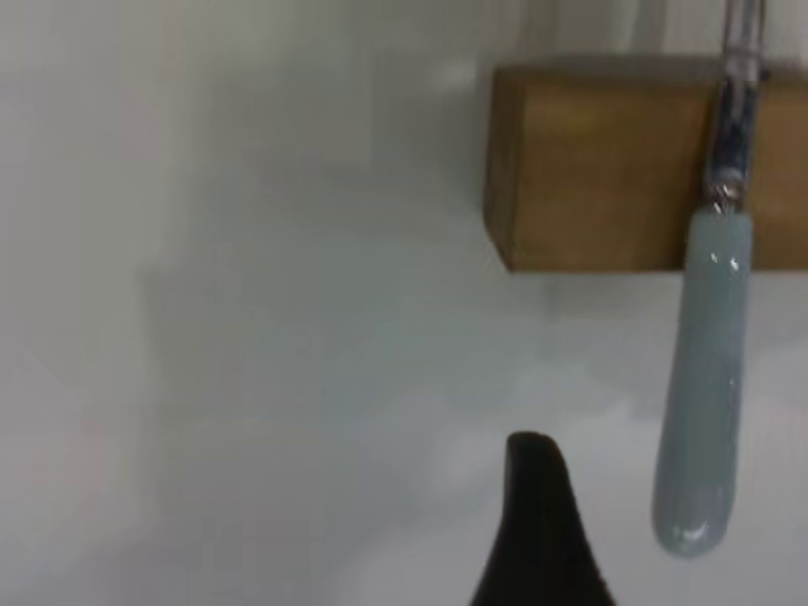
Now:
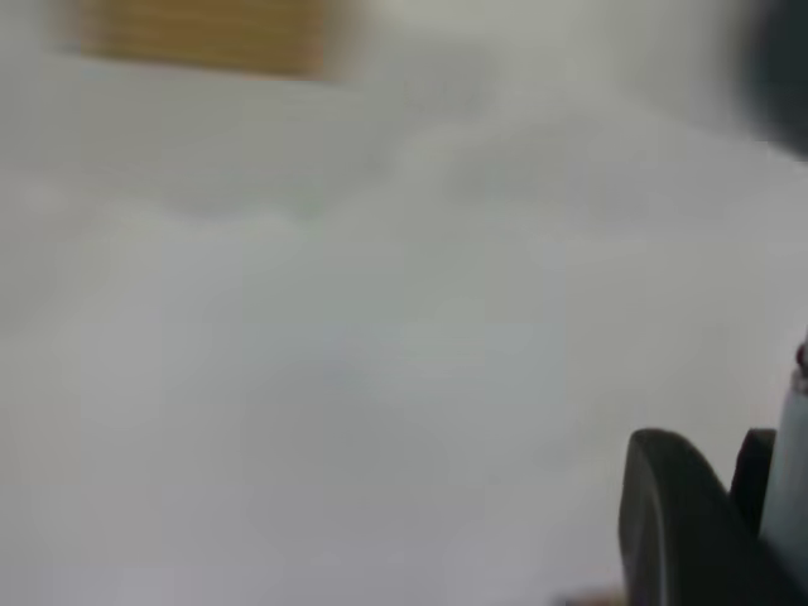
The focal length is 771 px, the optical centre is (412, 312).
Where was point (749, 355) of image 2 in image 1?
out of view
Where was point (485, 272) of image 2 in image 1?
out of view
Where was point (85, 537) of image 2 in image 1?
out of view
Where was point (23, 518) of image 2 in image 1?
out of view
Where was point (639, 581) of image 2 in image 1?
on the gripper
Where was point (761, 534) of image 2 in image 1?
on the gripper
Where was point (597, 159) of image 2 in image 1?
out of view
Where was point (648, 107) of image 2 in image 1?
out of view
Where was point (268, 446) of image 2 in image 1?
out of view
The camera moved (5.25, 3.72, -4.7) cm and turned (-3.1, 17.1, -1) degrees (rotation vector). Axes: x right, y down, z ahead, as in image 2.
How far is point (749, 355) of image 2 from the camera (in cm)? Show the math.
Match in image 1: out of view, so can't triangulate
Depth ~ 34.1 cm
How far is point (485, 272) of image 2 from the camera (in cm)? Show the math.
Match in image 1: out of view, so can't triangulate
Depth ~ 27.7 cm
